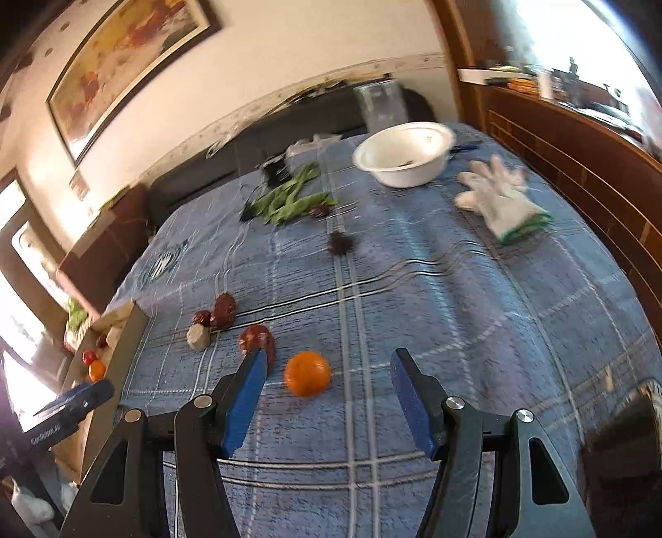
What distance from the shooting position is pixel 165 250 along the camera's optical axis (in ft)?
1.703

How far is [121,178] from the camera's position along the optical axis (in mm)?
1506

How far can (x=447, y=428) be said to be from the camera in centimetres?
6.4

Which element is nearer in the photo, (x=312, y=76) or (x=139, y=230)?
(x=312, y=76)

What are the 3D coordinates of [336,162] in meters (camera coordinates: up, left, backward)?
(0.255, -0.021, -0.485)

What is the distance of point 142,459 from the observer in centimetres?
4.6

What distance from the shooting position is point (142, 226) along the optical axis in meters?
1.460

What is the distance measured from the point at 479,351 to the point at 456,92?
1.366 metres

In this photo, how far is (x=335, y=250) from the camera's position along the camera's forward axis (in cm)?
27.6

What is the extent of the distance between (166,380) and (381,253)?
0.281 m

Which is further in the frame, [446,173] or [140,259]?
[140,259]

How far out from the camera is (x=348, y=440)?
14.9cm

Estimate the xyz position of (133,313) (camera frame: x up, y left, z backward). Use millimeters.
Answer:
(-42, 300, -310)

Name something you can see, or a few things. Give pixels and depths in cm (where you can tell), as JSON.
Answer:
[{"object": "wooden rail", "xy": [579, 166]}, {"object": "date", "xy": [259, 339], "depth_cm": 20.8}, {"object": "white glove", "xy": [499, 199], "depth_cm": 21.9}, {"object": "orange", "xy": [308, 373], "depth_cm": 17.1}, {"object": "clear container", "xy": [381, 104]}, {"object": "white bowl", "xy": [404, 155], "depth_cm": 36.2}]

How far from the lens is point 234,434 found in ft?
0.222

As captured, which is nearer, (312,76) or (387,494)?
(387,494)

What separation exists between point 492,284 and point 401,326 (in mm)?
83

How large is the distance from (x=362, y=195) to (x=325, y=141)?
2.350 ft
